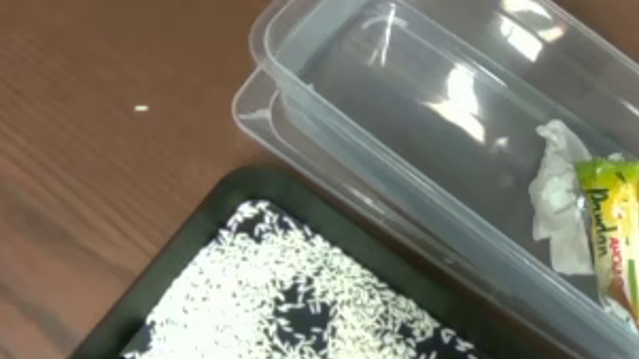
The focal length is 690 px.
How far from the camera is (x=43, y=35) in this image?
471 millimetres

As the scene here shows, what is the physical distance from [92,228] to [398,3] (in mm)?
241

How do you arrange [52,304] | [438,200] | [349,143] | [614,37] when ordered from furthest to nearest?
[614,37] > [52,304] > [349,143] > [438,200]

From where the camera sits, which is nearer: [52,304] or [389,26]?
[52,304]

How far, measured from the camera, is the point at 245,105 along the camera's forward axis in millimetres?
457

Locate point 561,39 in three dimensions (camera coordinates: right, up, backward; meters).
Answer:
(0.143, 0.083, -0.389)

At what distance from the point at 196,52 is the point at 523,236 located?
24.6cm

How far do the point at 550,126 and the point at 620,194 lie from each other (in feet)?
0.253

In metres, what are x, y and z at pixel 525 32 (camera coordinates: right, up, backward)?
(0.128, 0.091, -0.411)

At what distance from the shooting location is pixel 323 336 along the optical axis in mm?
417

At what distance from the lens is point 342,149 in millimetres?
414

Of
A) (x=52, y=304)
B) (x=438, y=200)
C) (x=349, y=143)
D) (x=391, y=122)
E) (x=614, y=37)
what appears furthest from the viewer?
(x=614, y=37)

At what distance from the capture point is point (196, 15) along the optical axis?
47.9 centimetres

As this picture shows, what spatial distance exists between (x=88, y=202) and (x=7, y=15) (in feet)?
0.450

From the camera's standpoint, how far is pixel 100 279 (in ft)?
1.401

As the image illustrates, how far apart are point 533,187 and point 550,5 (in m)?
0.116

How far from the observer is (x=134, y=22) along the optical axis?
1.562ft

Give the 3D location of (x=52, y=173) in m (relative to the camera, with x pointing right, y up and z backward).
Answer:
(-0.156, 0.005, -0.444)

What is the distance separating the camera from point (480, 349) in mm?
417

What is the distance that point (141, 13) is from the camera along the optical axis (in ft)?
1.568

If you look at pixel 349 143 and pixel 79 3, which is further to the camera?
pixel 79 3

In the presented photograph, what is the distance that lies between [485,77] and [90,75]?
25.6cm

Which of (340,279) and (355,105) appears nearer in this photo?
(340,279)
